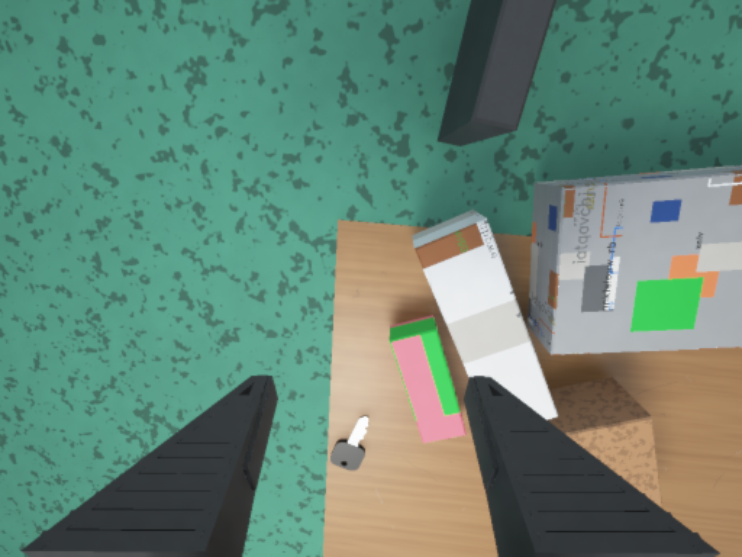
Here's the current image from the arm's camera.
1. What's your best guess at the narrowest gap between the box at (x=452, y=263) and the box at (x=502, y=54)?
3 cm
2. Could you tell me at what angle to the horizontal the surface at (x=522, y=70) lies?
0 degrees
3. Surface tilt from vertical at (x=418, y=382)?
90 degrees
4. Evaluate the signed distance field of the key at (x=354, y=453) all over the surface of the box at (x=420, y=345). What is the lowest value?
3 cm
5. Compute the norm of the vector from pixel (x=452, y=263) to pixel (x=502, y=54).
8 cm
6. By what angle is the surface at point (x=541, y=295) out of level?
90 degrees
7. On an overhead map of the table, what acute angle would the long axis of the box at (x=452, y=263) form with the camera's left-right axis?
66 degrees
